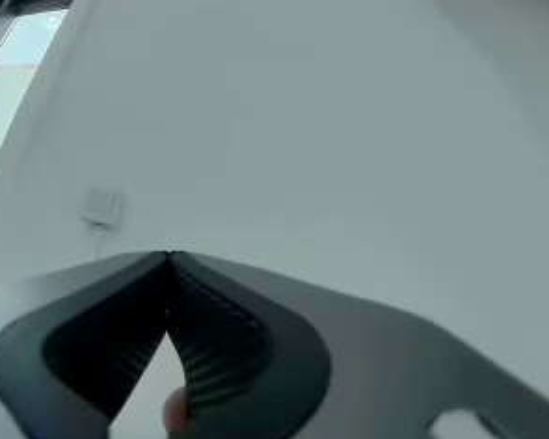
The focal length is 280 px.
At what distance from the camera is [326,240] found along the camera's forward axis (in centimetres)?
60.4

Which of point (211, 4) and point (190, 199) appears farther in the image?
point (211, 4)

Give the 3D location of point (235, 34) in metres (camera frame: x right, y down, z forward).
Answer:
(-0.081, -0.511, 0.676)

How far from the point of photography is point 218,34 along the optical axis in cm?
67.2

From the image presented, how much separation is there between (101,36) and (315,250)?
862 millimetres

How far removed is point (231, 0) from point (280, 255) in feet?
2.473

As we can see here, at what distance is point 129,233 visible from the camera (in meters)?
0.558

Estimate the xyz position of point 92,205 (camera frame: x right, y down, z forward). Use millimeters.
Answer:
(-384, -8, 532)

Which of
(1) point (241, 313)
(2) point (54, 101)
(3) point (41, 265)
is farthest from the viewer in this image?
(2) point (54, 101)

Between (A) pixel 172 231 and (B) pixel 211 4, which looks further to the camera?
(B) pixel 211 4

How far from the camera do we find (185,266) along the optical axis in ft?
0.335

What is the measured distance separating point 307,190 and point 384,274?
8.88 inches

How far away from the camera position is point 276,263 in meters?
0.585

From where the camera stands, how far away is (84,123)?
0.581 meters

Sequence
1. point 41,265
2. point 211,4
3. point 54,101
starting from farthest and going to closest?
1. point 211,4
2. point 54,101
3. point 41,265

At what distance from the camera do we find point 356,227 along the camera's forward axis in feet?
2.017

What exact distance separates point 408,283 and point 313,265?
0.652ft

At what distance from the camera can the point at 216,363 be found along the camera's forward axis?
0.322 feet

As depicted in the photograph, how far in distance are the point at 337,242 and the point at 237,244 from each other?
19.7cm

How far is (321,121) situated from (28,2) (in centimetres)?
194.5

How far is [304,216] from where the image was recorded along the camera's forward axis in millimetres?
608

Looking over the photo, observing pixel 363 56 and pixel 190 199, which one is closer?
pixel 190 199

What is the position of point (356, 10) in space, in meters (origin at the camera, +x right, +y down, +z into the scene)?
(0.301, -0.603, 0.739)
